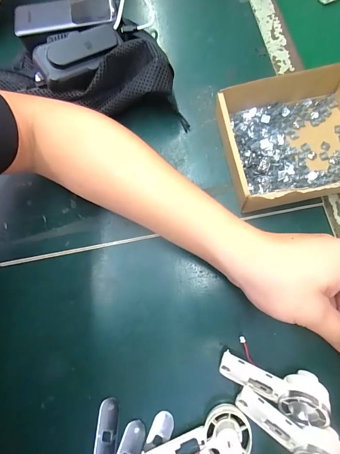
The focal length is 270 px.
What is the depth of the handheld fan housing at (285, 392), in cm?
24.0
